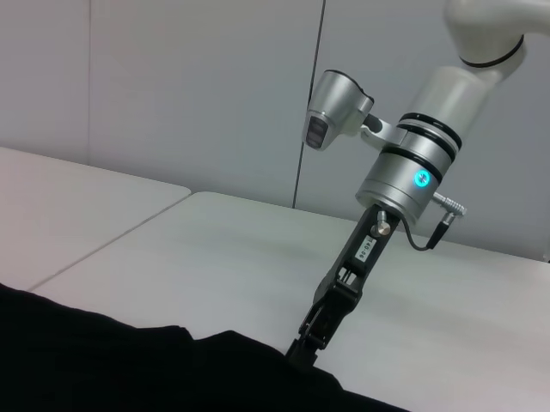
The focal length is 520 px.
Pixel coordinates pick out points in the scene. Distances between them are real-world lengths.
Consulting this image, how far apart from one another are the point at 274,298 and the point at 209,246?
0.14m

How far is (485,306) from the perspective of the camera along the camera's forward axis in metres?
0.59

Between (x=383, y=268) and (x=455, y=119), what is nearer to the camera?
(x=455, y=119)

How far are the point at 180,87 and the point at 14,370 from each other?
1.876 ft

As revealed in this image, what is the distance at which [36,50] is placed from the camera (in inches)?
35.21

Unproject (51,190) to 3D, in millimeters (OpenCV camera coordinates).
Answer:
(-321, -28, 778)

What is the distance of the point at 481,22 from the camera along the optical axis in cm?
41.6

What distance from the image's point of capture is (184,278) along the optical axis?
0.57 meters

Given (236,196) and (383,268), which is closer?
(383,268)

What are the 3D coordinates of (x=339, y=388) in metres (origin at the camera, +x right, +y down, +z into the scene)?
(0.055, 0.141, 0.412)

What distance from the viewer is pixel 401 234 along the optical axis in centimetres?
78.8

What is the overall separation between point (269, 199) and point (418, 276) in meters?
0.31

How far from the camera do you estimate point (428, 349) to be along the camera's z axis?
19.53 inches

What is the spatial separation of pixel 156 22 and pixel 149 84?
9.8cm

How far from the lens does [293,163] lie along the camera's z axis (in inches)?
33.74

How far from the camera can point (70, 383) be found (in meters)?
0.39

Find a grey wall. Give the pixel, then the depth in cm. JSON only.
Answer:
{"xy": [172, 85], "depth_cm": 86.6}

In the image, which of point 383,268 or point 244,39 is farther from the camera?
point 244,39
